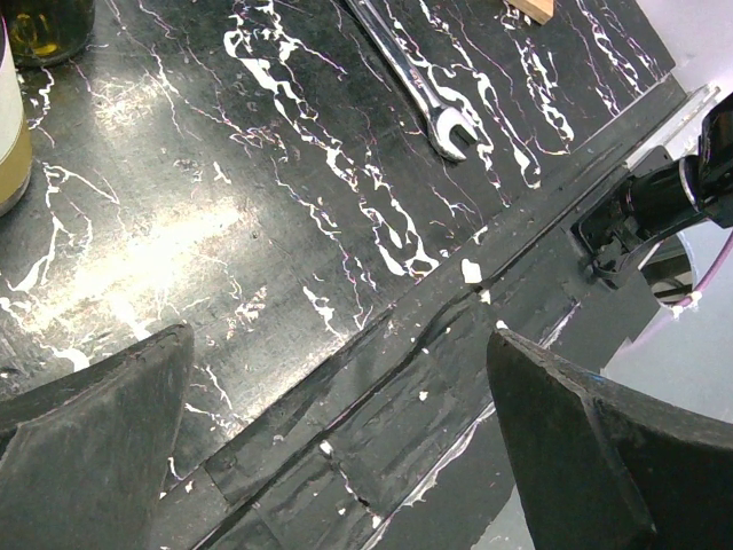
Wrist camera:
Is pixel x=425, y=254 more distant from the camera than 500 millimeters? no
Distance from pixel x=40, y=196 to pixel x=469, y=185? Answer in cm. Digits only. 29.8
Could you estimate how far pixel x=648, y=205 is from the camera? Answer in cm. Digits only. 46.5
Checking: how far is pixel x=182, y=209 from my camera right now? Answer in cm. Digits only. 28.7
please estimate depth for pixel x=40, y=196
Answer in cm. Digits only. 25.2
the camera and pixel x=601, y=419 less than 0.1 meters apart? yes
